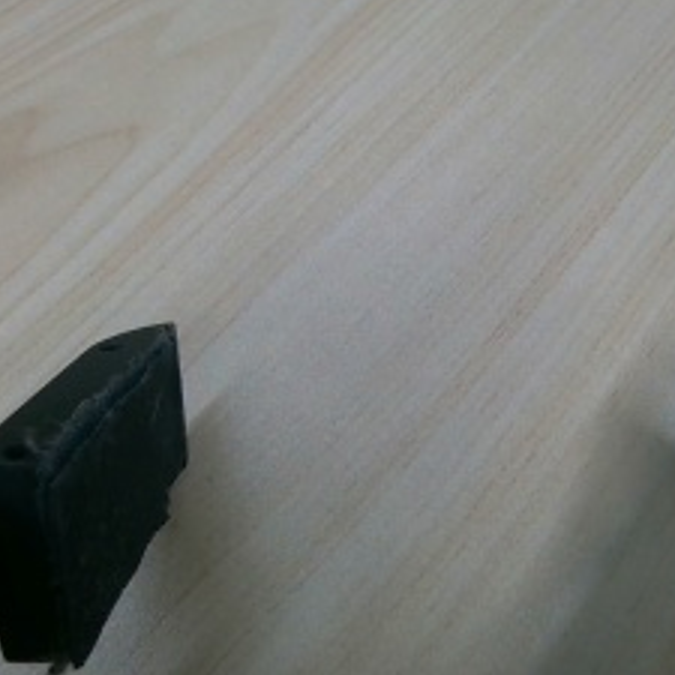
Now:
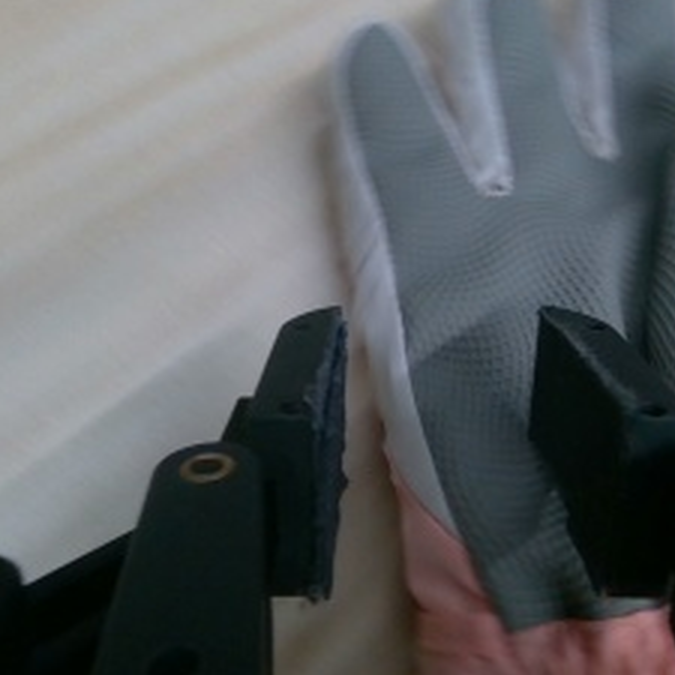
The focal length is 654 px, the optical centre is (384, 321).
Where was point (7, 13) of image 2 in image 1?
out of view
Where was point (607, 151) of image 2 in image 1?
out of view
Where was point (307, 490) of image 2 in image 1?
on the gripper
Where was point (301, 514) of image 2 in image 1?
on the gripper
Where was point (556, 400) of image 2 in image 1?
on the gripper
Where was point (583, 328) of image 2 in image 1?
on the gripper
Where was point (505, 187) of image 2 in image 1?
out of view
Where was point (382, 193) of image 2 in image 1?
out of view
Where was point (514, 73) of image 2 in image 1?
out of view
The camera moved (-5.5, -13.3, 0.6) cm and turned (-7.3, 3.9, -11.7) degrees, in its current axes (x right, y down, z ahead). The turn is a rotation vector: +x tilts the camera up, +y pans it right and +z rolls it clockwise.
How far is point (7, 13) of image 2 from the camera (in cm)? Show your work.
Same point in image 1: out of view, so can't triangulate
Depth by eye ≈ 15.7 cm
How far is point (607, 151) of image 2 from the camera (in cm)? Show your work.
Same point in image 1: out of view, so can't triangulate
Depth by eye ≈ 16.6 cm
